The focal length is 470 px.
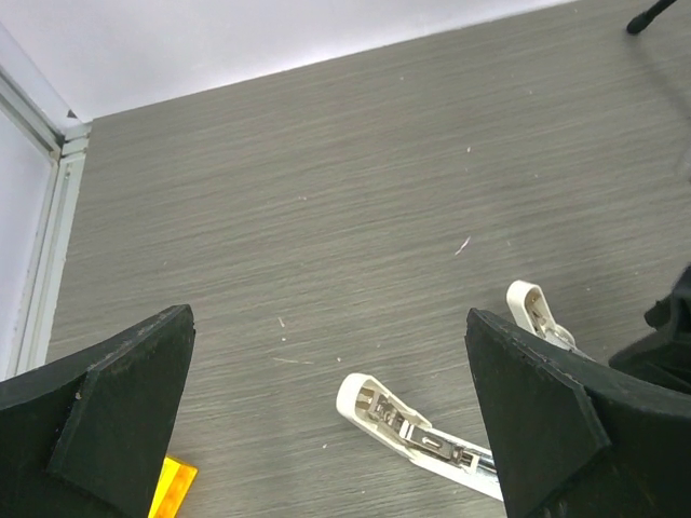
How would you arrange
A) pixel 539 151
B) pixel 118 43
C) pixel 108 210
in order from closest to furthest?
pixel 539 151
pixel 108 210
pixel 118 43

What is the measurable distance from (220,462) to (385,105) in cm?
42.5

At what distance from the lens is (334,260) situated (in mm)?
461

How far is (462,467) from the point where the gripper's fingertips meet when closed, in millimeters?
236

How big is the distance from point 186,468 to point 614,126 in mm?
526

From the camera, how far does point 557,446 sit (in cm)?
8.8

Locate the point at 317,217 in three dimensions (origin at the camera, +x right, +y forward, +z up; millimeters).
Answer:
(-29, 491, 44)

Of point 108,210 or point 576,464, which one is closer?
point 576,464

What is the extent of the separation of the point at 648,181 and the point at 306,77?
1.358 ft

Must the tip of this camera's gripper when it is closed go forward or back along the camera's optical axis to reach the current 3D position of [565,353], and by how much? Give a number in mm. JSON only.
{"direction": "back", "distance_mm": 48}

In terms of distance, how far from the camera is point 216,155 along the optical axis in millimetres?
562

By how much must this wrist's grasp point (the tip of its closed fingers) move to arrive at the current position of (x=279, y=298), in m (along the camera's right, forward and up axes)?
(-0.058, 0.299, -0.019)

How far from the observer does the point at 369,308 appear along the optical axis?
429mm

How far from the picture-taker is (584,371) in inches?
3.56

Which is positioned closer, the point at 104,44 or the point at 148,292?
the point at 148,292

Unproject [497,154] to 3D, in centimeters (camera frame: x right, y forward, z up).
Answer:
(16.1, 49.8, 11.1)

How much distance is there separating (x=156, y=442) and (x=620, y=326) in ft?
1.26

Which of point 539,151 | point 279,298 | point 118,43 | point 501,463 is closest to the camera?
point 501,463

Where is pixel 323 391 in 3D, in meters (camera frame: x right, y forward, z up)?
(-0.019, 0.396, -0.113)

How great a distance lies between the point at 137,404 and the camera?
106 mm

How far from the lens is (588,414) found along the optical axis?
0.255ft

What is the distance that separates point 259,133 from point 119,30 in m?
0.22

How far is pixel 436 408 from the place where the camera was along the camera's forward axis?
1.230ft

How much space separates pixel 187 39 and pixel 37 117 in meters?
0.24

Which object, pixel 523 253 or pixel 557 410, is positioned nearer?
pixel 557 410

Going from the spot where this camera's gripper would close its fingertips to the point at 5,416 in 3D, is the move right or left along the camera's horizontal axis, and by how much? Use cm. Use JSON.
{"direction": "left", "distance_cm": 4.2}

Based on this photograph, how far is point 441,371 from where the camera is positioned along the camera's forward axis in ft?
1.28
